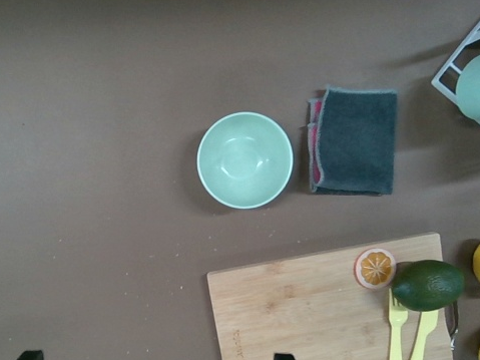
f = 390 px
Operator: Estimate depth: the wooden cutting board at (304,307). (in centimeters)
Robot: about 54.7cm
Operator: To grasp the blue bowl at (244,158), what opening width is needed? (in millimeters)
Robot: about 120mm
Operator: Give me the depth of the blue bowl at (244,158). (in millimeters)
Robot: about 526mm
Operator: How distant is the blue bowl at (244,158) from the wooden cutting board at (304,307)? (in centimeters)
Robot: about 22.5cm
